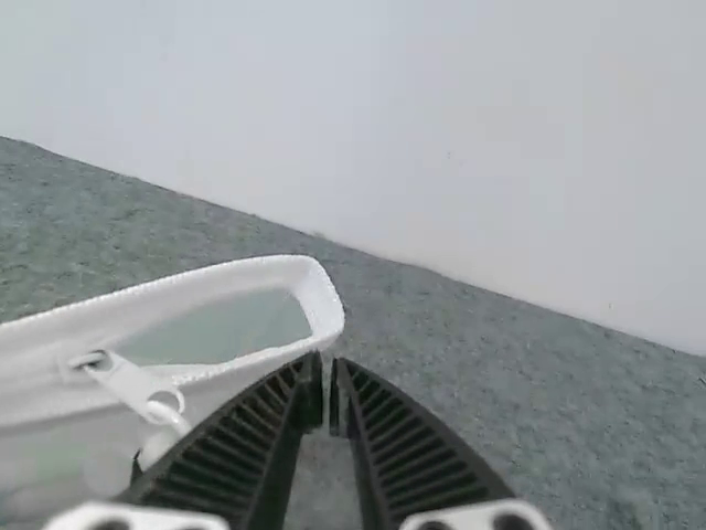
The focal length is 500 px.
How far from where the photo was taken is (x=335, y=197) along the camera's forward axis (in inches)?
19.84

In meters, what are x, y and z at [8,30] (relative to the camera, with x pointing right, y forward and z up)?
(-0.330, 0.456, 0.218)

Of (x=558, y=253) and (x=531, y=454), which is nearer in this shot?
(x=531, y=454)

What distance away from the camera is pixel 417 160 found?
18.18 inches

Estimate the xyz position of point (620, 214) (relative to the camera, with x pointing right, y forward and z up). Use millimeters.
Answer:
(231, 450, 46)

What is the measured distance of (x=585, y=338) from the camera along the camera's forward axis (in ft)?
1.622

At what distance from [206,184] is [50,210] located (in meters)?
0.148

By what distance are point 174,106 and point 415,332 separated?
317 mm

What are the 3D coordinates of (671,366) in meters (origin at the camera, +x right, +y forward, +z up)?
(0.307, 0.498, -0.100)

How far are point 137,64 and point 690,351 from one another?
2.032ft

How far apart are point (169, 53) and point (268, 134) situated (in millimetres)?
111

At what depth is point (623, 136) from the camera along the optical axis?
1.341 feet

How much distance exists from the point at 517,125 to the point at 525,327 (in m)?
0.190

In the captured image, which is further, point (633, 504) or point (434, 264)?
point (434, 264)

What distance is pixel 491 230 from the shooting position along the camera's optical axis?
48.6cm

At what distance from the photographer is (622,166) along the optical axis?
16.67 inches

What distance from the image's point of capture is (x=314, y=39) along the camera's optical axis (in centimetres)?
42.0

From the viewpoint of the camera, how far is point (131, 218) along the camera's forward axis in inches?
17.56

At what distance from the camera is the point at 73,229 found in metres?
0.415
